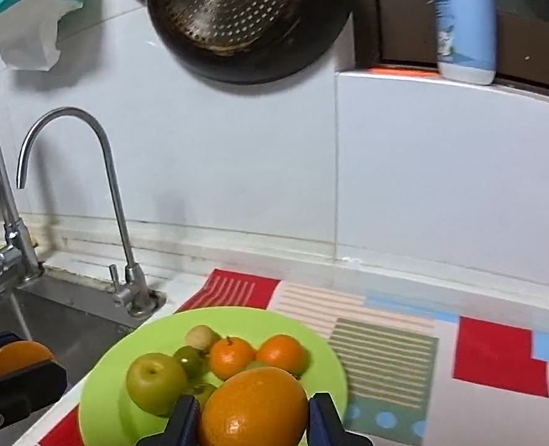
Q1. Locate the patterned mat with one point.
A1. column 527, row 433

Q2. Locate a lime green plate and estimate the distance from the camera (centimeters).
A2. column 106, row 408, 26.1 cm

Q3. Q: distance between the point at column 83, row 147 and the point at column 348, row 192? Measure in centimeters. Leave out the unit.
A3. 39.6

